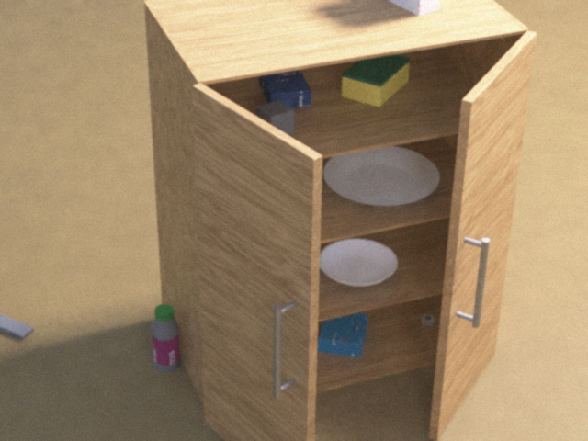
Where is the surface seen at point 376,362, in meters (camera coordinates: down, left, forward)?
(0.234, -0.136, 2.059)

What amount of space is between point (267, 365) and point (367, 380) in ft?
1.15

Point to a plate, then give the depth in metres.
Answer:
[382,175], 1.984 metres

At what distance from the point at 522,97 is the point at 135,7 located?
167.2cm

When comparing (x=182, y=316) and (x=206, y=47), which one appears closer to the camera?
(x=206, y=47)

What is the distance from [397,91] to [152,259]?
0.63 metres

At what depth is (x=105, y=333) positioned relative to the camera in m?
2.12

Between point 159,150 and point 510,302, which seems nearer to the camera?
point 159,150

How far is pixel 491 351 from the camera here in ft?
6.77

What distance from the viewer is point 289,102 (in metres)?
1.86

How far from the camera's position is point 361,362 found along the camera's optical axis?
2.06 meters

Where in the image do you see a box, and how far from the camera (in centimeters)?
(287, 88), 186.2 centimeters

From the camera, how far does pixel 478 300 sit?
1767 mm

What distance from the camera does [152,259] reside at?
2.30m

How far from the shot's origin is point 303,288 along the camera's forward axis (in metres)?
1.58

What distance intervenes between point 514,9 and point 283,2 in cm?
155.9

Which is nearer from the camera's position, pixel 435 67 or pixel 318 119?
pixel 318 119

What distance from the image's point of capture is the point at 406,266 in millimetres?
2035

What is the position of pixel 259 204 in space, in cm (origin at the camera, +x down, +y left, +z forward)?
(-2.1, 4.4, 159.0)
